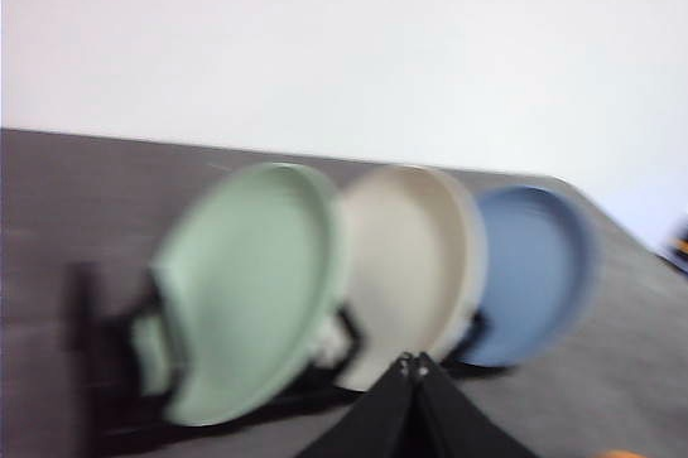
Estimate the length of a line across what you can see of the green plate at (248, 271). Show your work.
Actual size ≈ 20.3 cm
Edges: (173, 420), (306, 166)
Size in the image = √((306 - 173)² + (420 - 166)²) = 287 px
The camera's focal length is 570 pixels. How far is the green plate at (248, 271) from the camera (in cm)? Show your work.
Distance = focal length · actual size / size in the image = 570 · 20.3 / 287 = 40.3 cm
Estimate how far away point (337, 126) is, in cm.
85.0
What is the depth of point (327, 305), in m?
0.377
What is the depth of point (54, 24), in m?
0.596
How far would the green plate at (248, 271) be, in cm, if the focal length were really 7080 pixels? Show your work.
Distance = focal length · actual size / size in the image = 7080 · 20.3 / 287 = 500.8 cm
